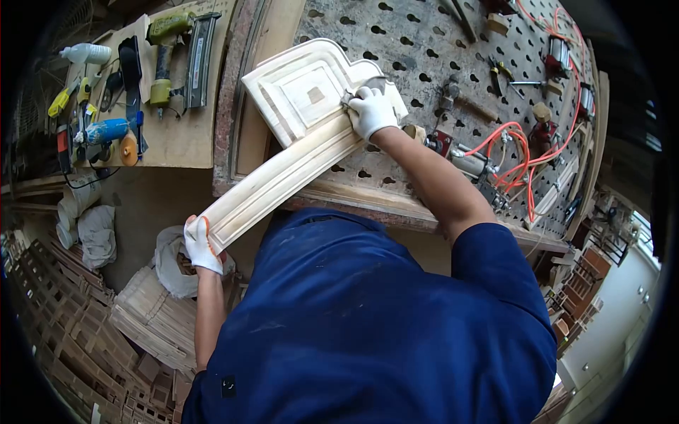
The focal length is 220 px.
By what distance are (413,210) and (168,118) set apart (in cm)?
76.9

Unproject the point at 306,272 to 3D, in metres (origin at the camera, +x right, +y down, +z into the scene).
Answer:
(-0.035, 0.085, 0.275)

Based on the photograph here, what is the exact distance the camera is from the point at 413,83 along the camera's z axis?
533mm

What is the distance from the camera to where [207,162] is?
48.3 centimetres

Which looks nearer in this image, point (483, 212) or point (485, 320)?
point (485, 320)

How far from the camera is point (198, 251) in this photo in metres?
0.382

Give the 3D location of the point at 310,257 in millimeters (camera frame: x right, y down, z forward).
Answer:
(-32, 71, 301)

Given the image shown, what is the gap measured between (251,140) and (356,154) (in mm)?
309

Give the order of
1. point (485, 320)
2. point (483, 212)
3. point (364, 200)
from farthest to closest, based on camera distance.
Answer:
point (364, 200) → point (483, 212) → point (485, 320)

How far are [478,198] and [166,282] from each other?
1.585 m

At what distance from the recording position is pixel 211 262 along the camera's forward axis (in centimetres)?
38.8

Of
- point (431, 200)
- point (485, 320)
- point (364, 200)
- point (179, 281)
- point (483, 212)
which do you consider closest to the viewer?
point (485, 320)

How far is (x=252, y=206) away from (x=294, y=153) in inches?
5.76

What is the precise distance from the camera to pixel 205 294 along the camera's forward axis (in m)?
0.363

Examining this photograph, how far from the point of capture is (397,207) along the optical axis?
650 millimetres

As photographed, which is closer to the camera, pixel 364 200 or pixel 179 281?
pixel 364 200

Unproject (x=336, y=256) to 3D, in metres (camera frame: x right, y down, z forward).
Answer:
(0.004, 0.069, 0.301)

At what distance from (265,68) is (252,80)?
4.0cm

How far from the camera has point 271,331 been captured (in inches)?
7.55

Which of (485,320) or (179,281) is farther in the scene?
(179,281)

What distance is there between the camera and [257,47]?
399 millimetres

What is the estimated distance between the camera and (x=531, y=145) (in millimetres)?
624

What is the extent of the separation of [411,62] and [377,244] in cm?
52.4
